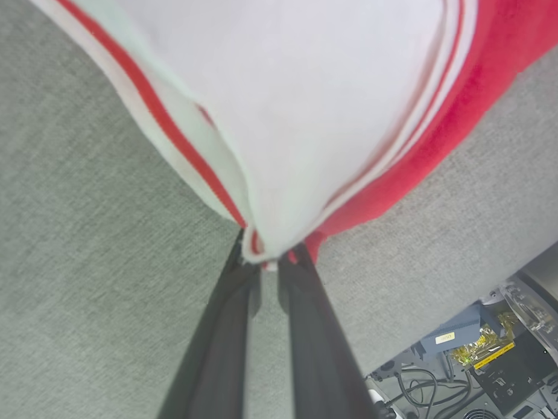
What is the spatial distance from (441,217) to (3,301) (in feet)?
0.577

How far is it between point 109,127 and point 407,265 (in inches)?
5.01

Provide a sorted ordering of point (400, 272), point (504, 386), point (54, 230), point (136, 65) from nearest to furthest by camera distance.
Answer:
1. point (136, 65)
2. point (54, 230)
3. point (400, 272)
4. point (504, 386)

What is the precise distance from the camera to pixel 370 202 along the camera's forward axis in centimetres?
10.7

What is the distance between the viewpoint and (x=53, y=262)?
0.346ft

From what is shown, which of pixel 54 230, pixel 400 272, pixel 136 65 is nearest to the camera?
pixel 136 65

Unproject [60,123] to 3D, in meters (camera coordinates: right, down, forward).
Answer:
(-0.064, -0.025, 0.086)

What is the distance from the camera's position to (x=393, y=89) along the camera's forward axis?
87 mm

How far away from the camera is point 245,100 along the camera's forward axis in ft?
0.266

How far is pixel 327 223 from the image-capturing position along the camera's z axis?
0.108 metres

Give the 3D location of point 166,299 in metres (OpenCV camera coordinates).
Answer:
(-0.045, 0.036, 0.119)

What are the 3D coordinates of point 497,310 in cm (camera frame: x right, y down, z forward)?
(37.7, 17.4, 49.5)

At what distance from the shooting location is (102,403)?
143 mm

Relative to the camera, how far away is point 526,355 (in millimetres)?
539

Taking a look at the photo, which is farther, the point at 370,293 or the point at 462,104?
the point at 370,293

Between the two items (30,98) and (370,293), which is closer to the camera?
(30,98)

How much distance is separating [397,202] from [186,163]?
7.7 centimetres

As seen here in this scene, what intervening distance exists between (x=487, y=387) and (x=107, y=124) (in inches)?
31.16

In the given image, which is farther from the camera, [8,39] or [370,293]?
[370,293]

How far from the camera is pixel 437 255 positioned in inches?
5.22

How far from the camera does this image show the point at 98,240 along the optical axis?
0.104 metres

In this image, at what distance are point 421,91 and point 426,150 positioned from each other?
0.022 meters

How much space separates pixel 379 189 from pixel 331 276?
4.5 cm
